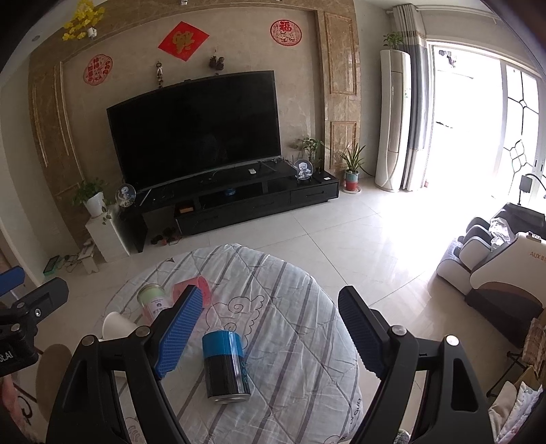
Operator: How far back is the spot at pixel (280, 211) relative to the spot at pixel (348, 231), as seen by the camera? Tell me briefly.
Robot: By about 0.26m.
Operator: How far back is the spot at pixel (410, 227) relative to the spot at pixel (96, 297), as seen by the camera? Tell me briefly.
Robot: By about 0.41m.
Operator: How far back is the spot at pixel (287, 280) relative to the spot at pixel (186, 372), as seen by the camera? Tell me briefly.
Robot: By about 0.16m.
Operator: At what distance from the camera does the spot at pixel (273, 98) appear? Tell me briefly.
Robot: Looks like 1.54m.
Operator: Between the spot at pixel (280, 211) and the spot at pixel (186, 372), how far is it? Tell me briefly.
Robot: About 1.74m.
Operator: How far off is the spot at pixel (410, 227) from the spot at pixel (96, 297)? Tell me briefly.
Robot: Close to 2.88m.
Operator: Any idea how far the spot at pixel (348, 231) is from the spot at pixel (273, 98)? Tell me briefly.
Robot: Roughly 1.32m.
